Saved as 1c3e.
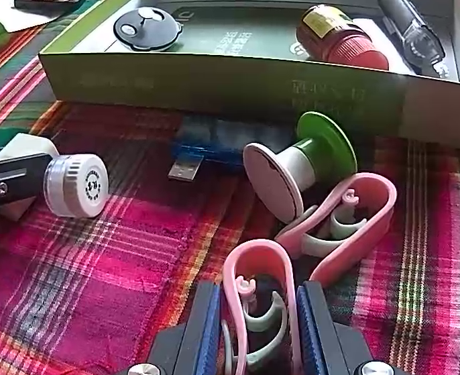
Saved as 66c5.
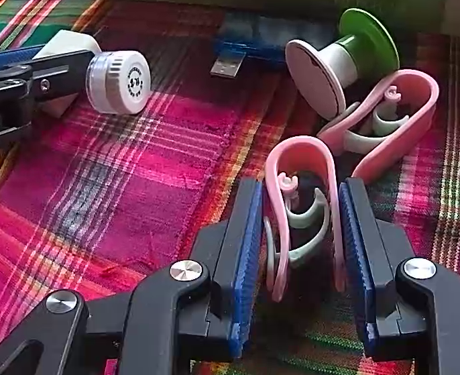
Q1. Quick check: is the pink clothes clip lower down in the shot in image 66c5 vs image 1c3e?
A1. no

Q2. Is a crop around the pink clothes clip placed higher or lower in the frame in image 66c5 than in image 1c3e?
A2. higher

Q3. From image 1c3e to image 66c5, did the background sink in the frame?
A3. no

